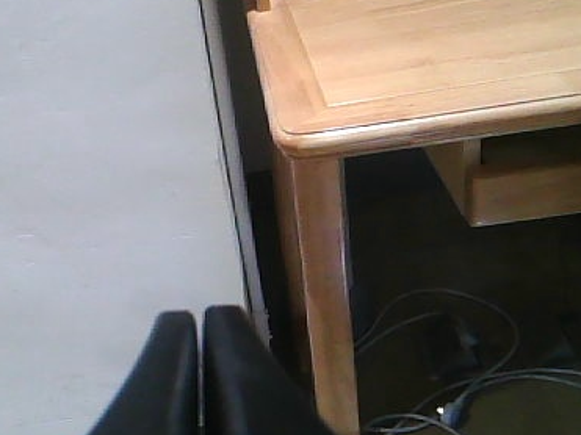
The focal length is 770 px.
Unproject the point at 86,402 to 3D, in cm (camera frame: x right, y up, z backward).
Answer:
(-29.8, -27.3, -113.2)

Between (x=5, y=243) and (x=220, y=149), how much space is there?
0.999ft

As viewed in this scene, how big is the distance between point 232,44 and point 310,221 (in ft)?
1.37

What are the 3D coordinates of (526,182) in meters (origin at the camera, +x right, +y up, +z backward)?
(0.185, 0.029, -0.644)

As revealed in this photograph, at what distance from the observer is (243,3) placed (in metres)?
0.87

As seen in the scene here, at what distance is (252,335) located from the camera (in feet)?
0.35

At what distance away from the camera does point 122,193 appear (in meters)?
0.94

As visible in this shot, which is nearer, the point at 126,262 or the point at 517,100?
the point at 517,100

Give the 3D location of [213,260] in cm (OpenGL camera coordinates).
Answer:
(-10.0, -5.7, -101.2)

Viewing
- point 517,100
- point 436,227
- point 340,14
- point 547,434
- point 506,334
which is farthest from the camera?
point 436,227

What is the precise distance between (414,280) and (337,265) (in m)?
0.97

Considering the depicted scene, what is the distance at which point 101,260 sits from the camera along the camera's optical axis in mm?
992

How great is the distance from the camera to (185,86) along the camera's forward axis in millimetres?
871

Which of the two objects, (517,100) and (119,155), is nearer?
(517,100)

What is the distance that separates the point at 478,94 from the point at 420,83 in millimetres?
49

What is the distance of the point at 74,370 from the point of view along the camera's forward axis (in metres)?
1.09

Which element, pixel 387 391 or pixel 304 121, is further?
pixel 387 391

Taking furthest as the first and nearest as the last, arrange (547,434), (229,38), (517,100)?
(547,434) > (229,38) > (517,100)

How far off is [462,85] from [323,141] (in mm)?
127

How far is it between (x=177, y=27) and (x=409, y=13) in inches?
9.62

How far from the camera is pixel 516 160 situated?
25.46 inches

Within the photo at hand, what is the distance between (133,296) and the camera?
1.03 metres

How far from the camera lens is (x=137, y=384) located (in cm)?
9.3
